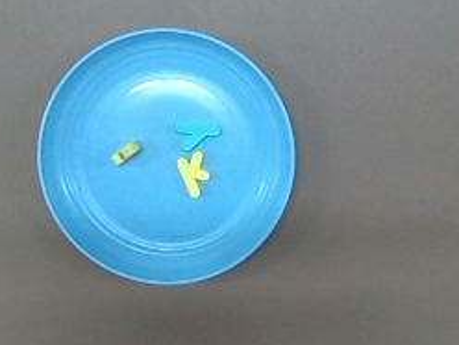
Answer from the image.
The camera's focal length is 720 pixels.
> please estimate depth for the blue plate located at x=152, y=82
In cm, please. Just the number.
56.0
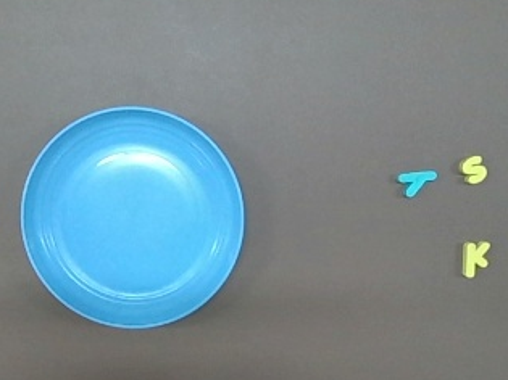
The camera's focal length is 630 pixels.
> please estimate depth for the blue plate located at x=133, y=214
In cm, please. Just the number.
56.9
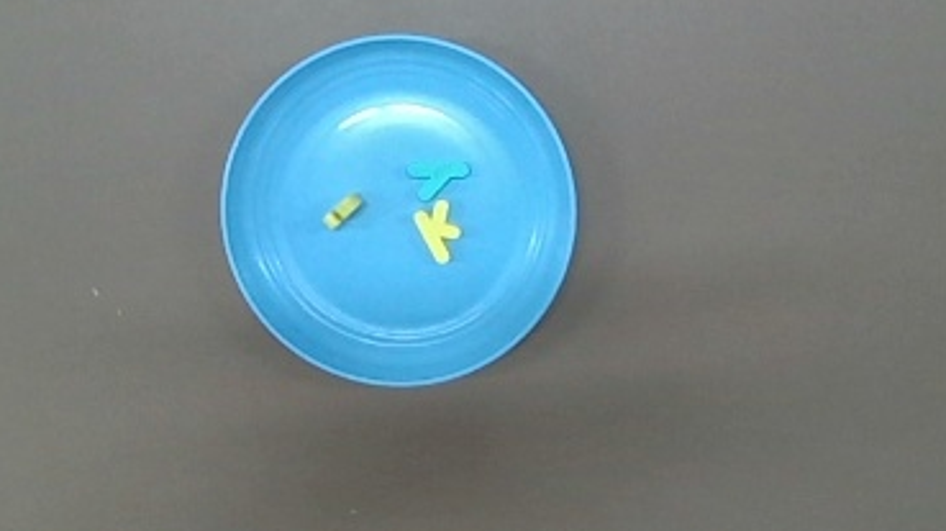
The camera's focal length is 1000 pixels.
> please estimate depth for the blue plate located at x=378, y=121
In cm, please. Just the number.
56.3
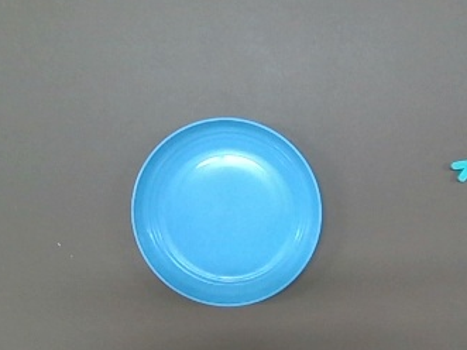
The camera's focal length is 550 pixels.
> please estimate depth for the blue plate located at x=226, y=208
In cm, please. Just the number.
58.4
